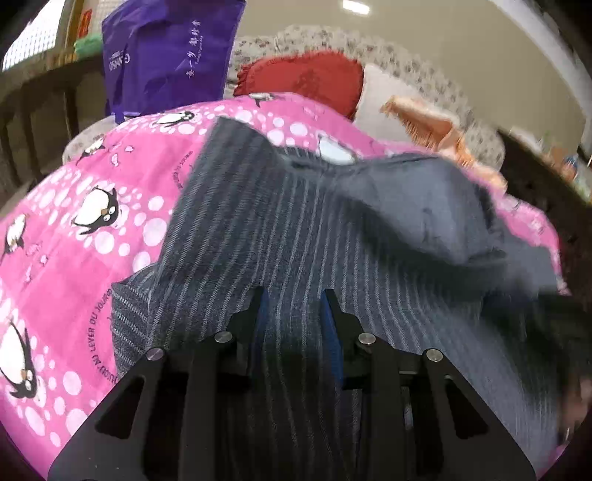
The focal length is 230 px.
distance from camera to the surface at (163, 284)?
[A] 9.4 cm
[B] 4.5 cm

A

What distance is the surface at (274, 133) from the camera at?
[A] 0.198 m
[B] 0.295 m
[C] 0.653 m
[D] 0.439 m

A

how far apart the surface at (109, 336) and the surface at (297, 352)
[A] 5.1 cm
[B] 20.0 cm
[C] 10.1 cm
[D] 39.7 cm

C

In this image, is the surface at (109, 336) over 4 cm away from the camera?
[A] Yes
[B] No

A

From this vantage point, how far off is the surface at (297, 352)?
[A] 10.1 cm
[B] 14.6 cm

A

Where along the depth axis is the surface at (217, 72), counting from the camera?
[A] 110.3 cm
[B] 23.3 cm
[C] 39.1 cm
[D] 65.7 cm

C

